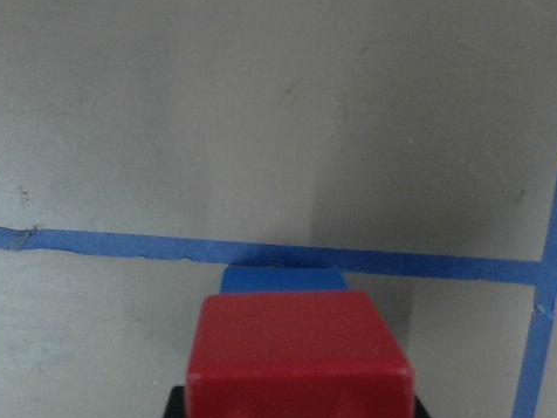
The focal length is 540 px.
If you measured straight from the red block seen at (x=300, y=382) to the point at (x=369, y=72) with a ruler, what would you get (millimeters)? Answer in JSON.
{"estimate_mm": 131}
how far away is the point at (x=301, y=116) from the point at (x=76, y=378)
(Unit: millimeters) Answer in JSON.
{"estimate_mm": 147}
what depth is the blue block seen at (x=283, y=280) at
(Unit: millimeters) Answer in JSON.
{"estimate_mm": 210}
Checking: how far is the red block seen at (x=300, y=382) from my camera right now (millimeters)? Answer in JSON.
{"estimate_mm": 121}
